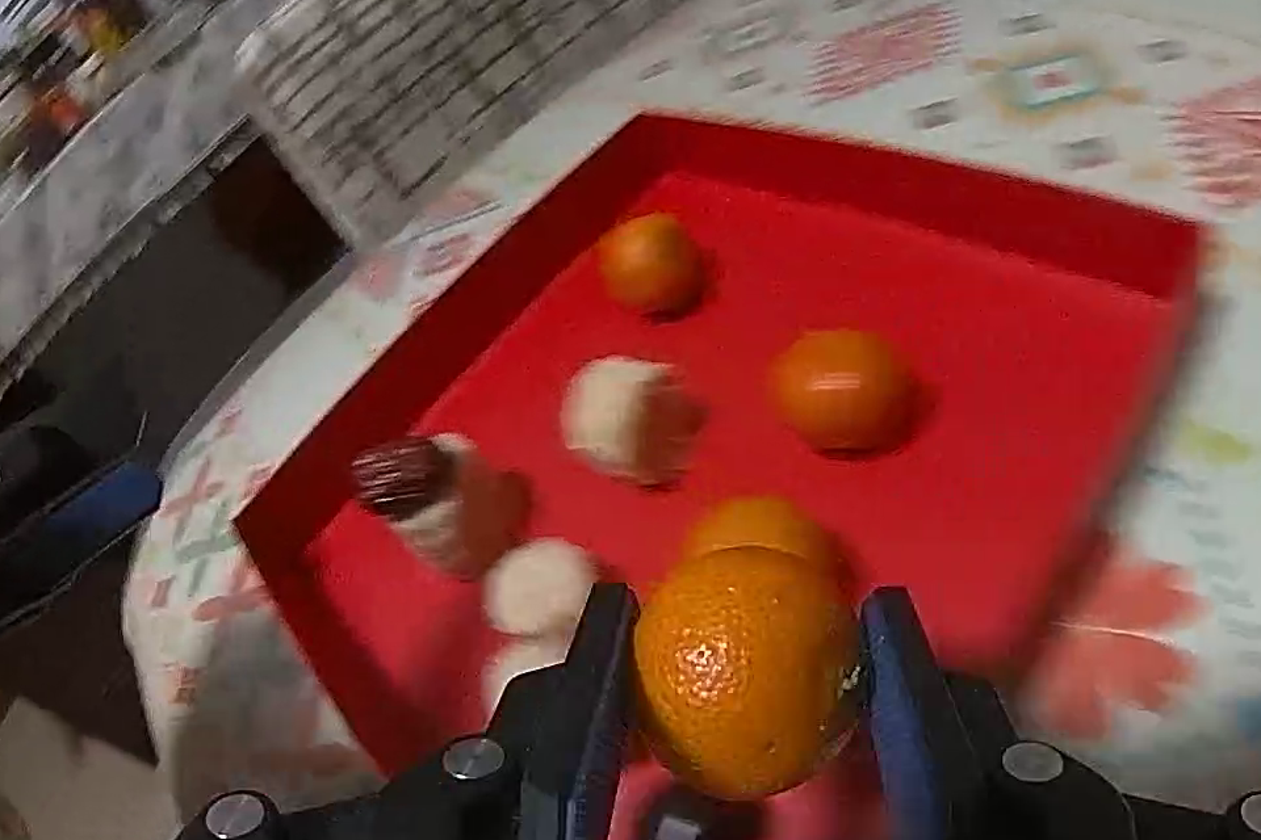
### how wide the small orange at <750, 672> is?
3.0 centimetres

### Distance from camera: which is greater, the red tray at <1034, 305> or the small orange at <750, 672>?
the red tray

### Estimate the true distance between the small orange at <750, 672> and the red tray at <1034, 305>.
17.1 centimetres

